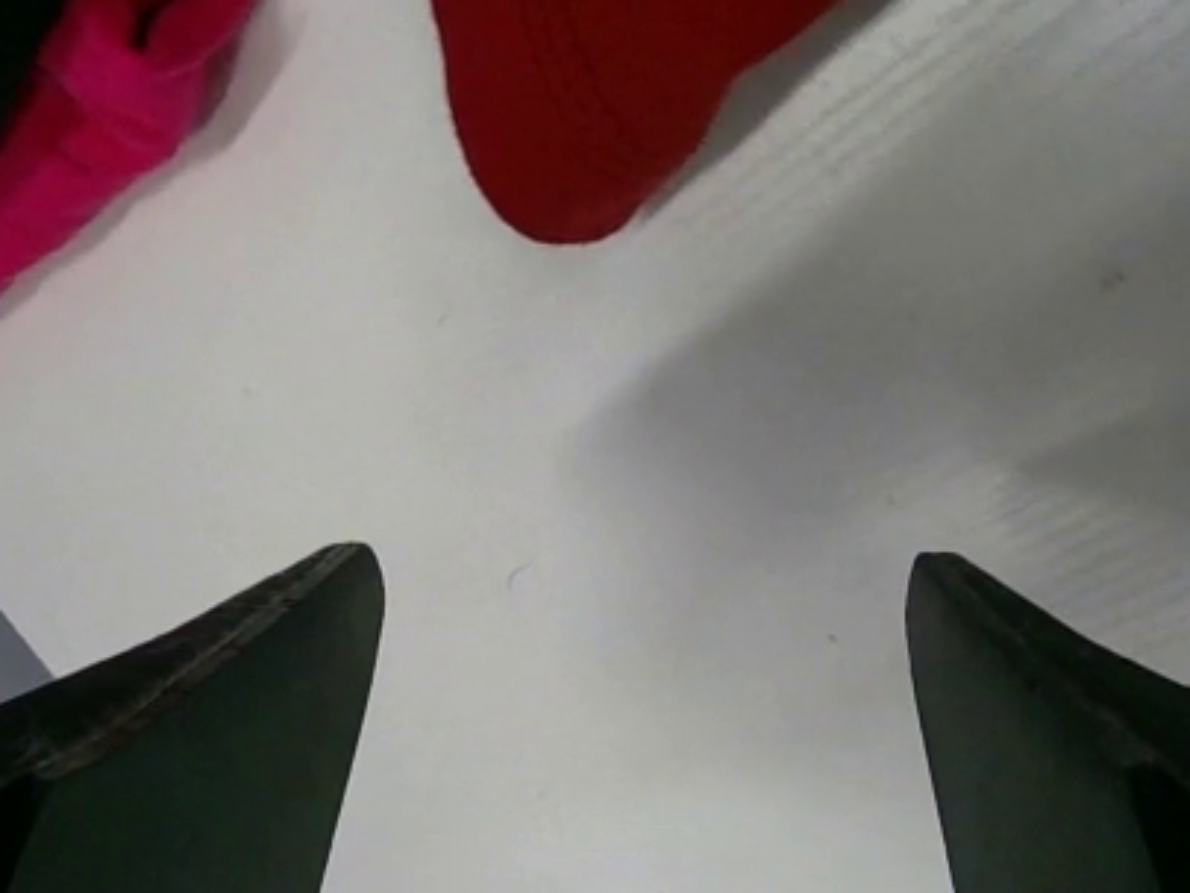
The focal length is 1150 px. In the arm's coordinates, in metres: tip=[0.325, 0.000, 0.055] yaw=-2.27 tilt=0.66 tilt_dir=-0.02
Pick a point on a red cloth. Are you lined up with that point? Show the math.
Red cloth: pixel (157, 10)
Spot straight below the gripper: (760, 464)
Offset right in the image ~ -0.095 m
Offset up in the image ~ 0.066 m
Image right, in the arm's axes = (cos(yaw), sin(yaw)) = (cos(-2.27), sin(-2.27)) = (-0.644, -0.765)
Image up, in the arm's axes = (-sin(yaw), cos(yaw)) = (0.765, -0.644)
Move = offset right * image right + offset up * image up = -0.095 * (-0.644, -0.765) + 0.066 * (0.765, -0.644) = (0.112, 0.030) m
Goal = tip + move = (0.325, 0.000) + (0.112, 0.030) = (0.437, 0.030) m
Length of the move = sqrt(0.112**2 + 0.030**2) = 0.116 m
Lined up (within 0.02 m)? 0.116 >= 0.02, so no
